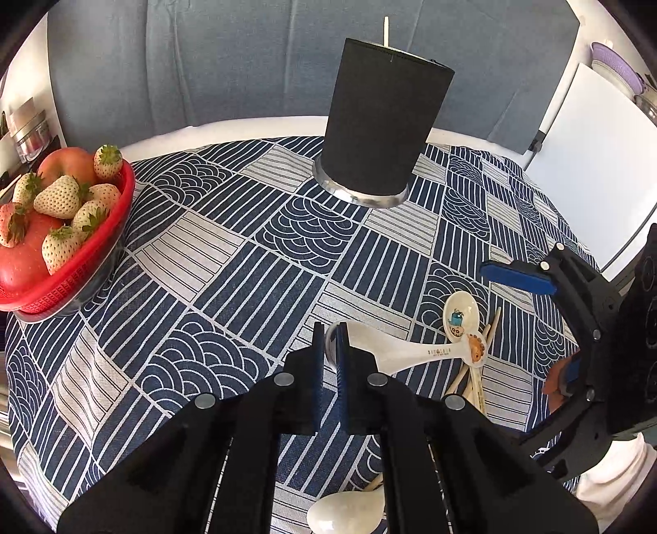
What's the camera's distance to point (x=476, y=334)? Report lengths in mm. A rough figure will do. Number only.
170

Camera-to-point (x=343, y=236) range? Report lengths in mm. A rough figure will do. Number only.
225

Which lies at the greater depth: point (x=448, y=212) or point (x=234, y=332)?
point (x=448, y=212)

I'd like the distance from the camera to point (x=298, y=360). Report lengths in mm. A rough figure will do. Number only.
90

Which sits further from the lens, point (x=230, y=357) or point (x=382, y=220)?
point (x=382, y=220)

